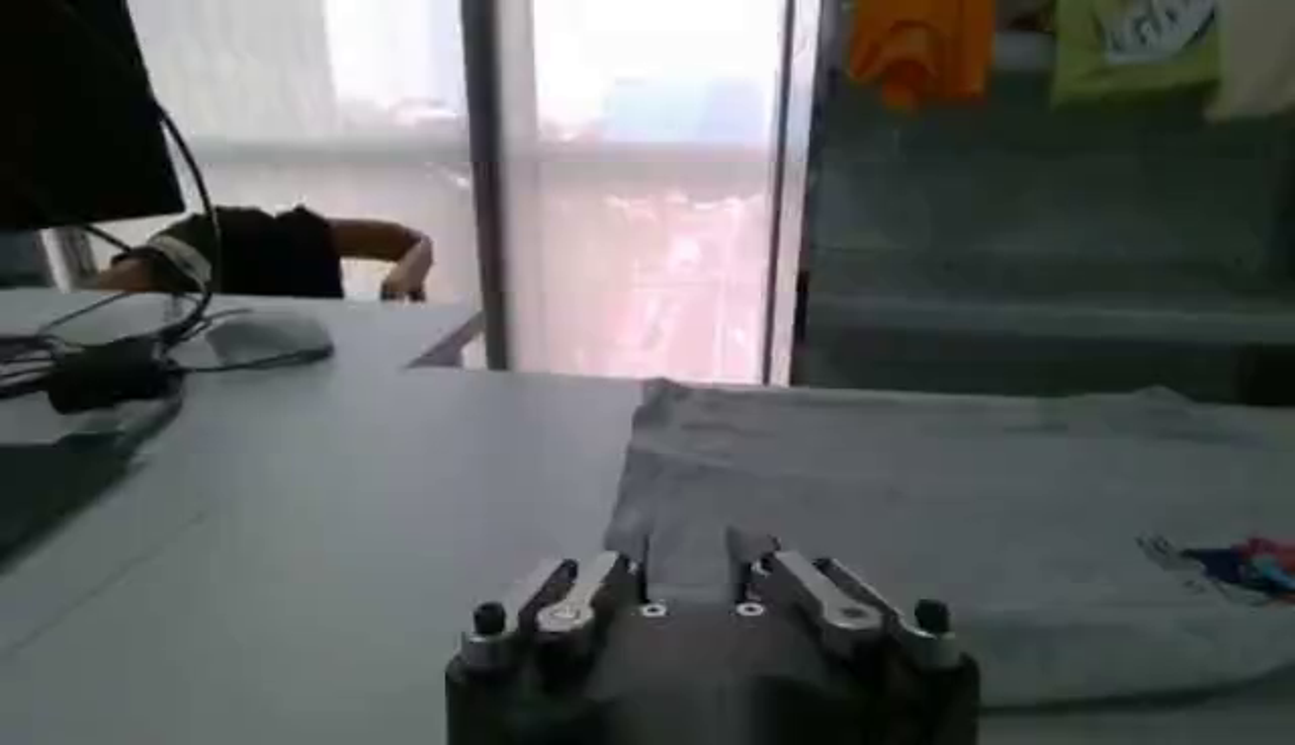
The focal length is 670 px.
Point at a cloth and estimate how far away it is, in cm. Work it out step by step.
Position in the image: (919, 39)
Edges: (848, 55), (990, 55)
Span in pixels = 990 - 848 = 142 px
Real span ≈ 18.0 cm
Depth = focal length · real span / span in pixels = 670 · 18.0 / 142 = 84.9 cm
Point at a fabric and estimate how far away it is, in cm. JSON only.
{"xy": [1136, 45], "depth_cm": 84.3}
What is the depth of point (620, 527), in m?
0.328
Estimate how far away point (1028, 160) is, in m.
1.240
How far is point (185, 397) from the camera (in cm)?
48.0
